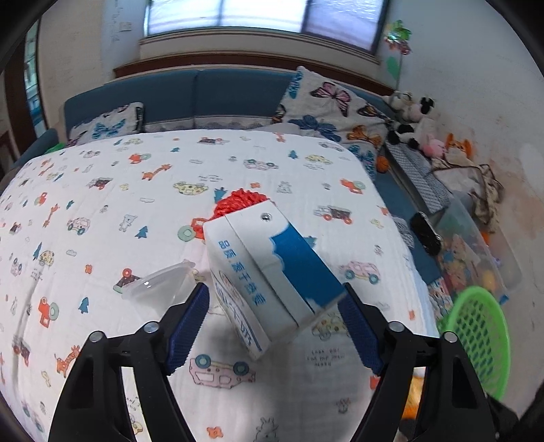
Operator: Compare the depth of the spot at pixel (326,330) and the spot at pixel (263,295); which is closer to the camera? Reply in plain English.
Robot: The spot at pixel (263,295) is closer.
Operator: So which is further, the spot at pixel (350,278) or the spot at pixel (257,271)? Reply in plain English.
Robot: the spot at pixel (350,278)
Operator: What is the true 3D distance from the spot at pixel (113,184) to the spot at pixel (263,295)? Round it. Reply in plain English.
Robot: 12 in
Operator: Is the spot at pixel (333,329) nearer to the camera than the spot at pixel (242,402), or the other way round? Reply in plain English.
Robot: The nearer one is the spot at pixel (242,402).
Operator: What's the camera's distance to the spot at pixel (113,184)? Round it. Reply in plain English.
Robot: I'd say 10 in.
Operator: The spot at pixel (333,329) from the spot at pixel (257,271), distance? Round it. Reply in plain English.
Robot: Close to 5 in.
